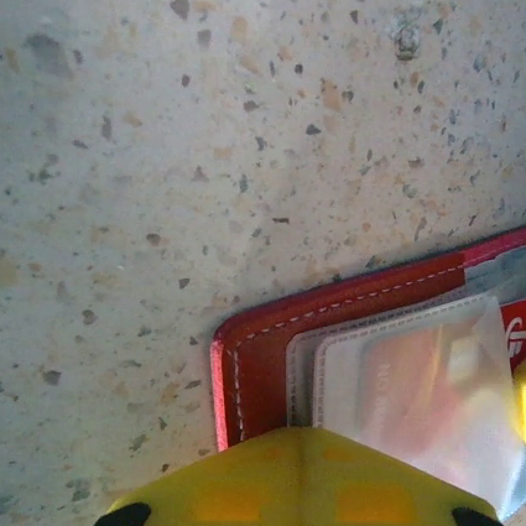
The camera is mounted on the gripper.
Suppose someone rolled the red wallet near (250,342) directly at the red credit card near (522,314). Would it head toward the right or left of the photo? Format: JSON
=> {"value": "right"}
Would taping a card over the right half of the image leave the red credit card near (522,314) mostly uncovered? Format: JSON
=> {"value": "no"}
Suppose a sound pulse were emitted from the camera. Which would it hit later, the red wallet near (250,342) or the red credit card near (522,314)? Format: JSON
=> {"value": "the red credit card"}
